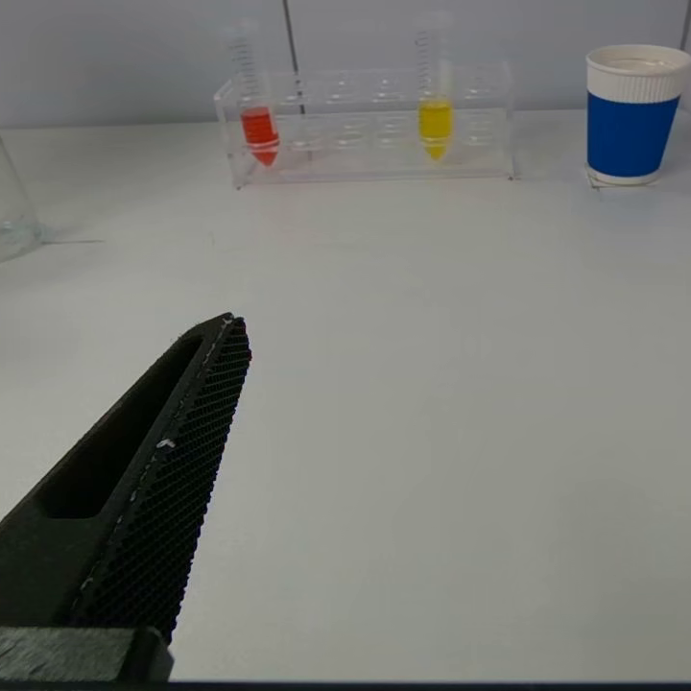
(1) gripper aperture needed for the blue paper cup located at <637, 73>?
A) 4.5 centimeters
B) 6.3 centimeters
Solution: B)
(2) Sanity check: how long is the blue paper cup located at <637, 73> really?
A) 21.1 centimeters
B) 41.6 centimeters
C) 10.7 centimeters
Solution: C)
